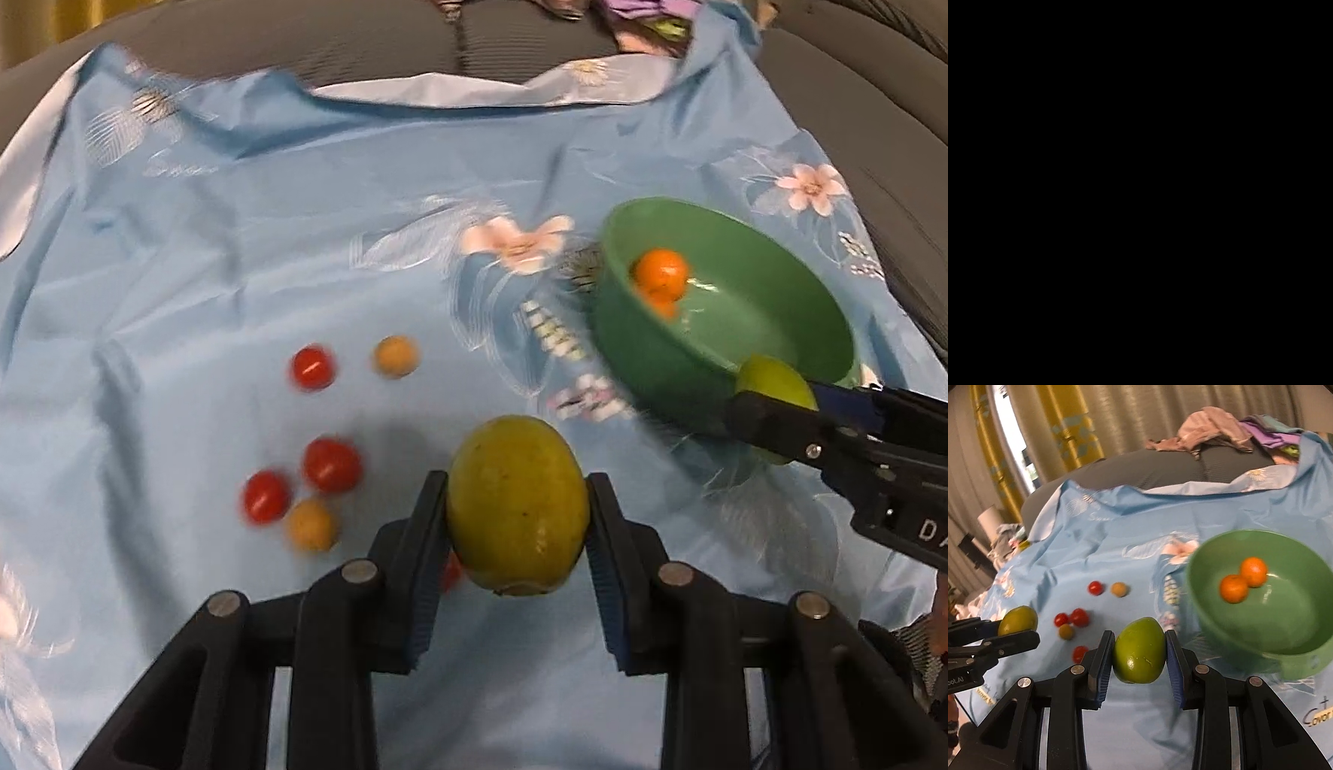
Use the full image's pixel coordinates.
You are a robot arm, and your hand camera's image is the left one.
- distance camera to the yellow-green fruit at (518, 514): 9.3 cm
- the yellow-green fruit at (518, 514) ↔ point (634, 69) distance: 69.6 cm
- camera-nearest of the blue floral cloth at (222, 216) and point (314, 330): point (314, 330)
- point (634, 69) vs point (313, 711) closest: point (313, 711)
